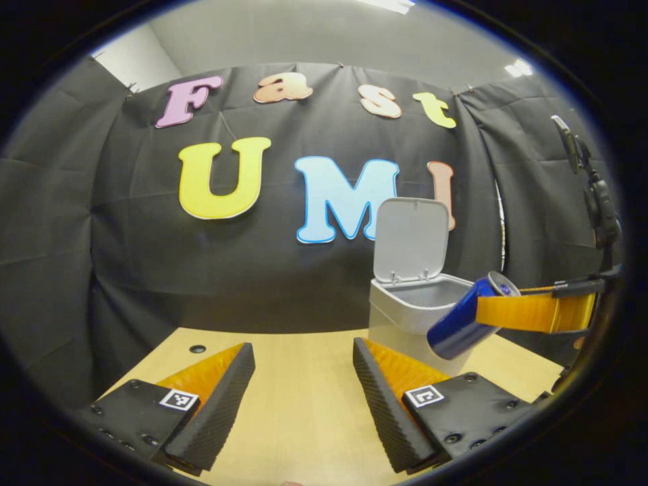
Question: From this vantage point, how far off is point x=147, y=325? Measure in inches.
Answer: 23.2

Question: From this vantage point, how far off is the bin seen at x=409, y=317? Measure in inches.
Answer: 11.9

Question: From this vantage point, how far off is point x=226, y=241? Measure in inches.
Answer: 26.7

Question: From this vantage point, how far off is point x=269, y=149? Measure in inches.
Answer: 27.9

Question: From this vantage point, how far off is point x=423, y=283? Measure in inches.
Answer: 19.5

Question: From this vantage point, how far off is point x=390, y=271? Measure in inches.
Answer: 19.5

